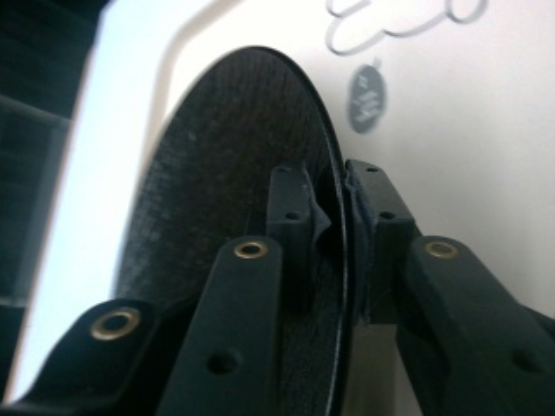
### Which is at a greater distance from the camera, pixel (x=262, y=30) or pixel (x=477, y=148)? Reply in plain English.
Of pixel (x=262, y=30) and pixel (x=477, y=148), the one farther from the camera is pixel (x=262, y=30).

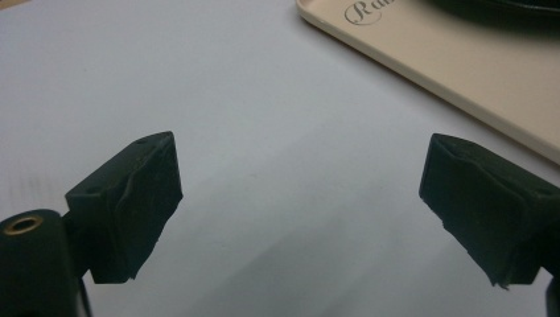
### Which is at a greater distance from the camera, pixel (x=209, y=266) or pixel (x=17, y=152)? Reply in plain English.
Of pixel (x=209, y=266) and pixel (x=17, y=152), the one farther from the camera is pixel (x=17, y=152).

